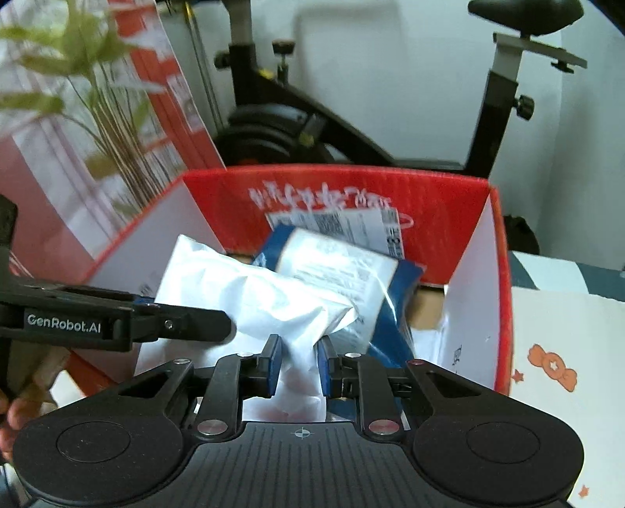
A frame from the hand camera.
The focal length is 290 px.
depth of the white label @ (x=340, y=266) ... 0.224m.
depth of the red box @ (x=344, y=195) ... 0.224m.
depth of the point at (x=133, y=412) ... 0.059m.
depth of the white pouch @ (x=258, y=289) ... 0.158m.
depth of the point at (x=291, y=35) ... 0.688m.
